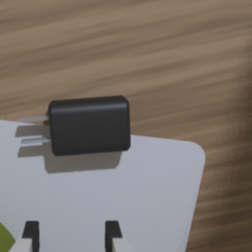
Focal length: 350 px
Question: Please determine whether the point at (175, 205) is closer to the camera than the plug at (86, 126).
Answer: no

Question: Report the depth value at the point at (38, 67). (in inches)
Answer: I'd say 7.9 inches.

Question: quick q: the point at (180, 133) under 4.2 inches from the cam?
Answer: no

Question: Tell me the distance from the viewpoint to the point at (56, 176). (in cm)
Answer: I'd say 21.5 centimetres.

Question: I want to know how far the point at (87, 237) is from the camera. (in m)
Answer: It's roughly 0.227 metres from the lens.

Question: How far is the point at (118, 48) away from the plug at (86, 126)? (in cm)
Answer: Best guess: 5.0 centimetres.

